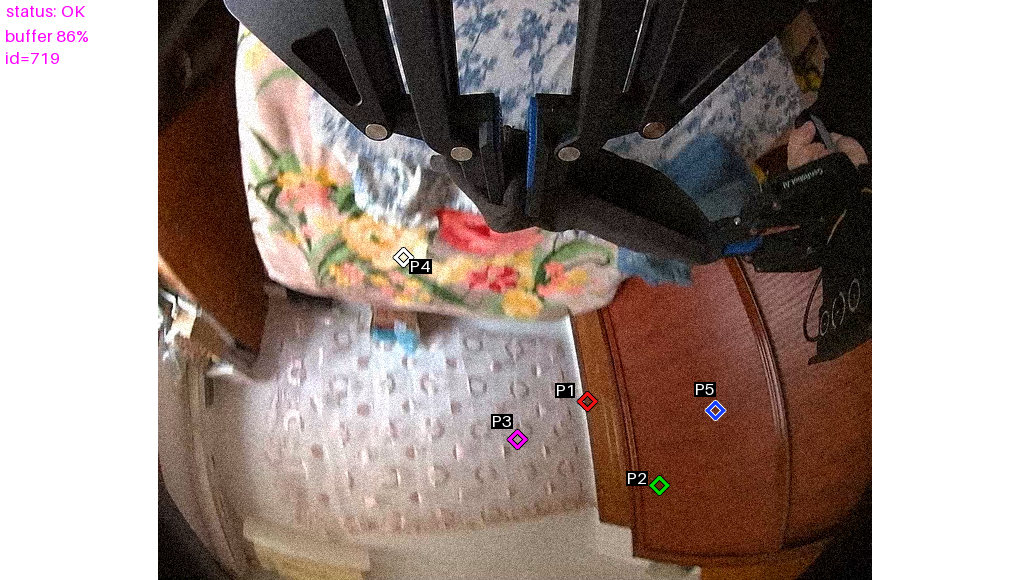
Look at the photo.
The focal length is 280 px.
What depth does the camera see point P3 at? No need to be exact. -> From where the picture was taken, point P3 is about 1.7 m away.
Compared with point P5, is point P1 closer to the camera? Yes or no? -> No
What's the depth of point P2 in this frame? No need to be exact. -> The depth of point P2 is 0.8 m.
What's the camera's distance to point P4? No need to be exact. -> Point P4 is at a depth of 0.9 m.
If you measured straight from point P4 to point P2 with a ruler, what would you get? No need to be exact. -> The actual distance between point P4 and point P2 is close to 1.3 m.
